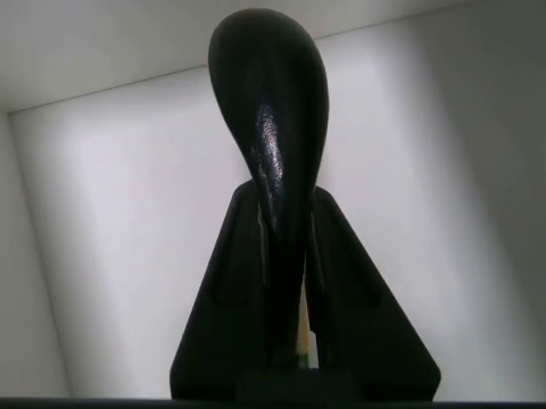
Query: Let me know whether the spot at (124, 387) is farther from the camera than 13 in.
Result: No
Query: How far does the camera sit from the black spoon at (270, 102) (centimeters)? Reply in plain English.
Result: The z-distance from the camera to the black spoon at (270, 102) is 10.6 cm.
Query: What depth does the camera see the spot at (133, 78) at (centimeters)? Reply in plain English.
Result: In camera coordinates, the spot at (133, 78) has a depth of 20.8 cm.
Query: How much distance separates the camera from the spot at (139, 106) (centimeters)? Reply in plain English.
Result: The z-distance from the camera to the spot at (139, 106) is 21.2 cm.
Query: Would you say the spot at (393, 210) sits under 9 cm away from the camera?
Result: No
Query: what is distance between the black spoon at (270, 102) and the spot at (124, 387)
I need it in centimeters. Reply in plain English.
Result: Measured point to point, the black spoon at (270, 102) and the spot at (124, 387) are 16.4 cm apart.
